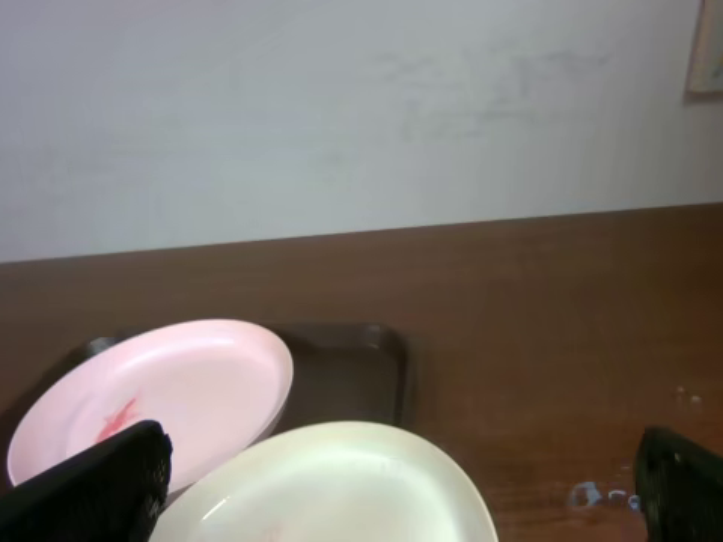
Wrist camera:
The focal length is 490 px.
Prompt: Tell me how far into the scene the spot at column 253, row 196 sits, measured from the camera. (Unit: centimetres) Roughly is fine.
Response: 62 centimetres

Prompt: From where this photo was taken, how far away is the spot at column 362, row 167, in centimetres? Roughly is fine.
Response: 60 centimetres

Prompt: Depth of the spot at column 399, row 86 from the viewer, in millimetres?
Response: 555 millimetres

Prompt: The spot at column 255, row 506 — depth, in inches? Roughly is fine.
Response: 11 inches

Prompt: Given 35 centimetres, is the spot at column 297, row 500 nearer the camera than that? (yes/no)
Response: Yes

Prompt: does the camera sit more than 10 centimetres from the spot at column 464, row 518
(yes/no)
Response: Yes

